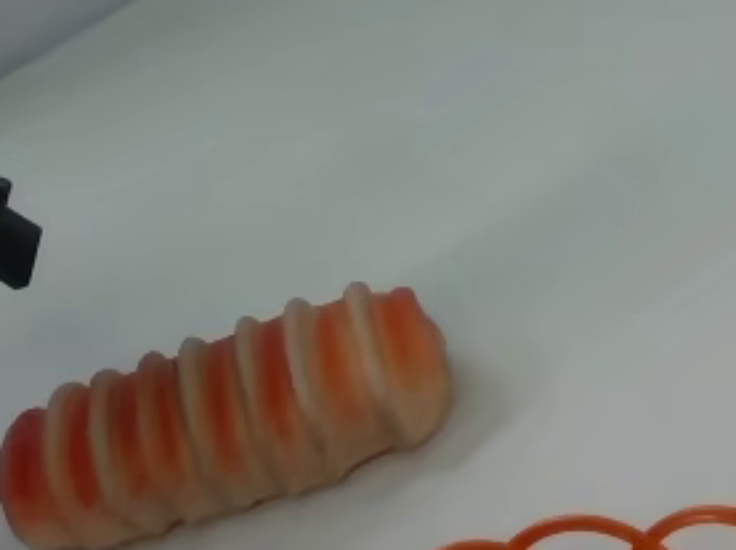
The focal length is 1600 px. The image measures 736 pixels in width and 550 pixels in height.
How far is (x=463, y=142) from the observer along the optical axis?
2.206 ft

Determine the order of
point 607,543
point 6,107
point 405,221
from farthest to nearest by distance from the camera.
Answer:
point 6,107 > point 405,221 > point 607,543

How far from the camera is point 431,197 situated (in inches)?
25.30

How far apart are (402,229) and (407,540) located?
0.570 feet

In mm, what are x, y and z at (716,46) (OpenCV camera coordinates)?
(140, -93, 658)

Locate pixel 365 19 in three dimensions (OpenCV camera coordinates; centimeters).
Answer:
(-0.1, -13.1, 82.0)

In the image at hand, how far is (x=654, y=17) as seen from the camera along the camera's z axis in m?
0.698

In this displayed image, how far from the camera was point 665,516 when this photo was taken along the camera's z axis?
45.8 cm

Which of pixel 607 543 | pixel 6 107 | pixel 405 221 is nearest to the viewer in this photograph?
pixel 607 543

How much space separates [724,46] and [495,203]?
0.119m

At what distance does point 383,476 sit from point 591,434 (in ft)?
0.219

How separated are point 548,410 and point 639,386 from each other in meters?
0.029

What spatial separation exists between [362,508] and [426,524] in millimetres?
25

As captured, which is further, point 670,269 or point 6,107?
point 6,107

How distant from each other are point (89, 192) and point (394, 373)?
0.318m

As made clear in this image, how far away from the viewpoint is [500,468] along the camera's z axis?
498 millimetres

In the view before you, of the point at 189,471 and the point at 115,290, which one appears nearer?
the point at 189,471

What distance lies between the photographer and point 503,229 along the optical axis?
23.81 inches

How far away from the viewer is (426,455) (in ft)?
1.688

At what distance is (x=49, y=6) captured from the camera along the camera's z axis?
94.3 centimetres

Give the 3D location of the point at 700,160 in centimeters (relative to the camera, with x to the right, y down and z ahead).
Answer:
(12.0, -4.2, 59.4)

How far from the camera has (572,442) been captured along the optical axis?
0.496 m

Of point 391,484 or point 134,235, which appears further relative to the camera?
point 134,235
